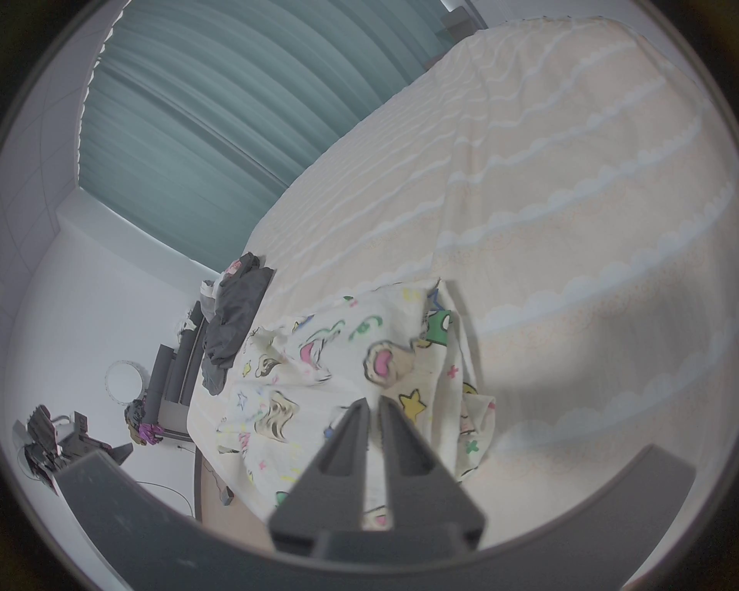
Comparing the spot at column 349, row 210 and the spot at column 383, row 132, the more distant object is the spot at column 383, row 132.
From the spot at column 391, row 191 to the spot at column 294, row 140 it is 141.3 cm.
The picture puts the spot at column 294, row 140 at a depth of 115.4 cm.
The distance between the lens and the spot at column 372, row 282 is 22.1 cm.
The spot at column 534, row 279 has a depth from the camera of 11.4 cm.
The spot at column 199, row 307 sits 192.8 cm from the camera.
From the viewpoint of this photo, the spot at column 391, row 191 is 28.2 cm away.
The Euclidean distance from the spot at column 372, row 282 to the spot at column 349, row 210 measures 19.3 cm.
